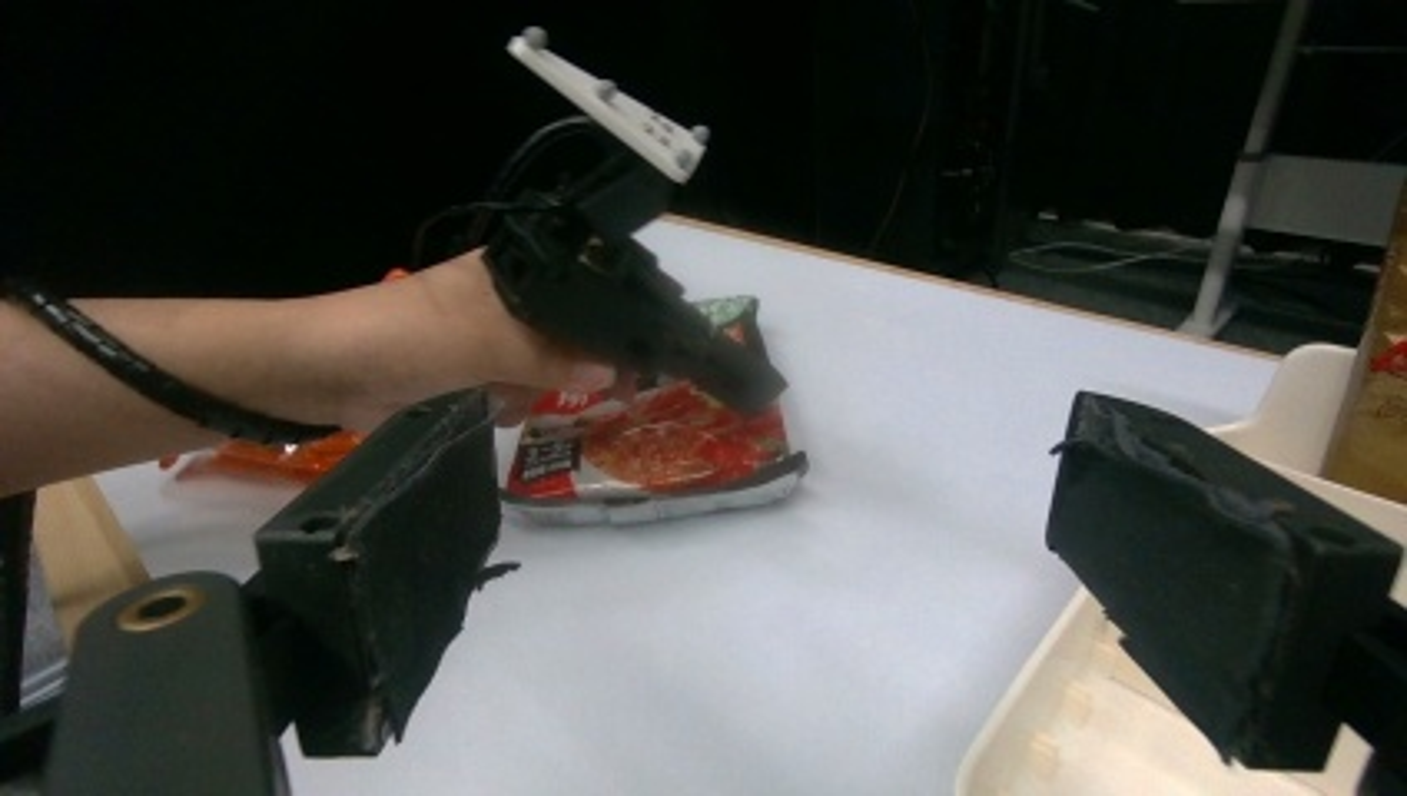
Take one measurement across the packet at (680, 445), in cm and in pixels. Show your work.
Physical span ≈ 13.5 cm
Edges: (512, 467), (785, 433)
Span in pixels = sqrt((785 - 512)^2 + (467 - 433)^2) = 275 px
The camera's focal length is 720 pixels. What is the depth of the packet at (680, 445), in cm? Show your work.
Distance from the camera = focal length * physical span / span in pixels = 720 * 13.5 / 275 = 35.3 cm
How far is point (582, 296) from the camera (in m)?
0.271
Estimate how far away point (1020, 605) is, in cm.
29.5
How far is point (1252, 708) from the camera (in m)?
0.067
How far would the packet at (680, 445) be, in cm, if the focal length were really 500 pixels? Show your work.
Distance from the camera = focal length * physical span / span in pixels = 500 * 13.5 / 275 = 24.5 cm
